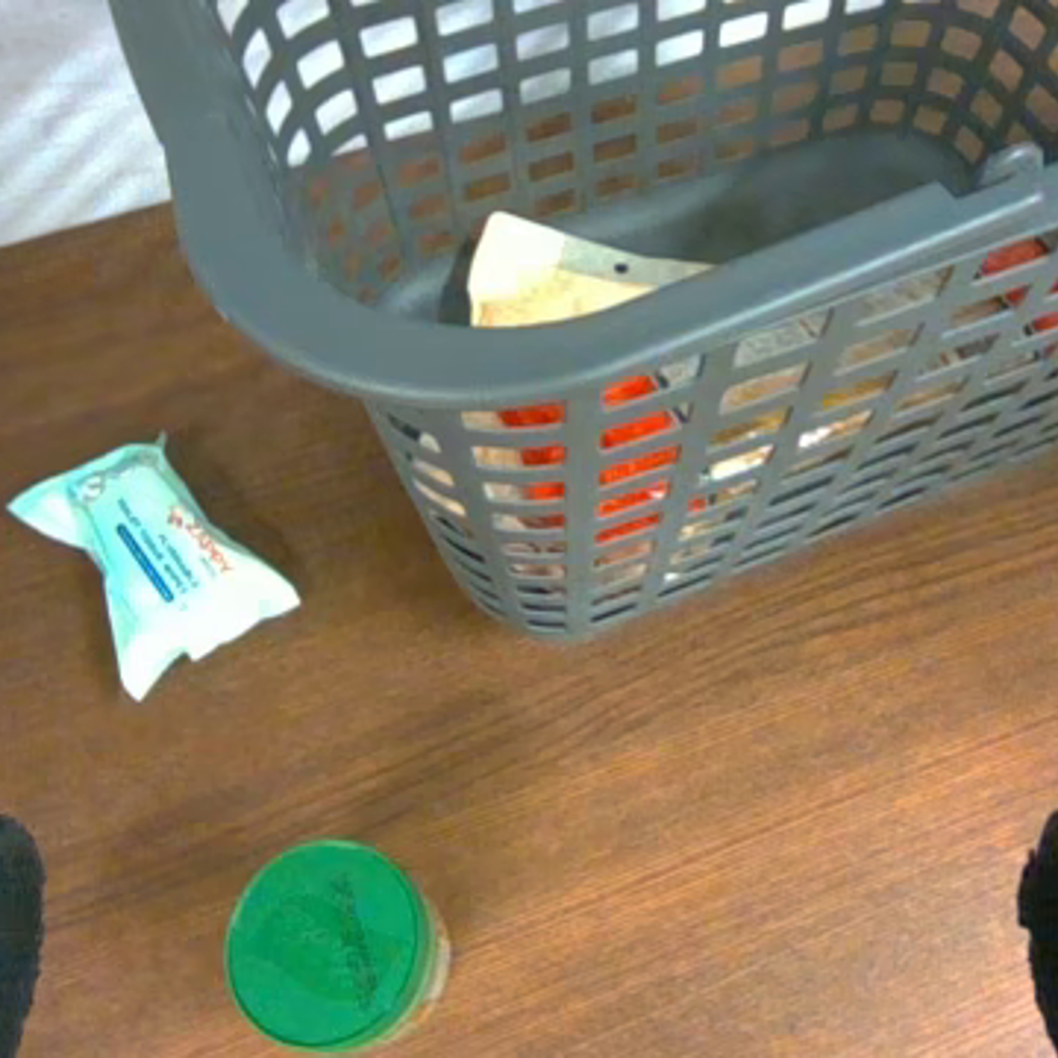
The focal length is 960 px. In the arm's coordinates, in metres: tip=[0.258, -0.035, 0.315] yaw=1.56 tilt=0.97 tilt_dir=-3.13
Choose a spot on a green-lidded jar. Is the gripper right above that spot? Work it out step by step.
Green-lidded jar: pixel (339, 953)
Where the gripper would land: (582, 1017)
Error right in the picture ≈ -0.080 m
Error up in the picture ≈ 0.014 m
Picture right, in the arm's axes = (cos(yaw), sin(yaw)) = (cos(1.56), sin(1.56)) = (0.011, 1.000)
Picture up, in the arm's axes = (-sin(yaw), cos(yaw)) = (-1.000, 0.011)
Move = error right · picture right + error up · picture up = -0.080 · (0.011, 1.000) + 0.014 · (-1.000, 0.011) = (-0.015, -0.080) m
Target = tip + move = (0.258, -0.035) + (-0.015, -0.080) = (0.243, -0.115) m
Length of the move = √((-0.015)² + (-0.080)²) = 0.081 m
Lined up (within 0.02 m)? 0.081 ≥ 0.02, so no
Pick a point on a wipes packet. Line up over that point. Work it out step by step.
Wipes packet: pixel (195, 589)
Where the gripper would land: (582, 1017)
Error right in the picture ≈ -0.179 m
Error up in the picture ≈ 0.174 m
Picture right, in the arm's axes = (cos(yaw), sin(yaw)) = (cos(1.56), sin(1.56)) = (0.011, 1.000)
Picture up, in the arm's axes = (-sin(yaw), cos(yaw)) = (-1.000, 0.011)
Move = error right · picture right + error up · picture up = -0.179 · (0.011, 1.000) + 0.174 · (-1.000, 0.011) = (-0.176, -0.177) m
Target = tip + move = (0.258, -0.035) + (-0.176, -0.177) = (0.082, -0.212) m
Length of the move = √((-0.176)² + (-0.177)²) = 0.250 m
Lined up already (within 0.02 m)? 0.250 ≥ 0.02, so no
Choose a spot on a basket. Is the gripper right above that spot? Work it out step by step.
Basket: pixel (997, 186)
Where the gripper would land: (582, 1017)
Error right in the picture ≈ 0.090 m
Error up in the picture ≈ 0.147 m
Picture right, in the arm's axes = (cos(yaw), sin(yaw)) = (cos(1.56), sin(1.56)) = (0.011, 1.000)
Picture up, in the arm's axes = (-sin(yaw), cos(yaw)) = (-1.000, 0.011)
Move = error right · picture right + error up · picture up = 0.090 · (0.011, 1.000) + 0.147 · (-1.000, 0.011) = (-0.146, 0.092) m
Target = tip + move = (0.258, -0.035) + (-0.146, 0.092) = (0.112, 0.057) m
Length of the move = √((-0.146)² + 0.092²) = 0.173 m
Lined up (within 0.02 m)? 0.173 ≥ 0.02, so no
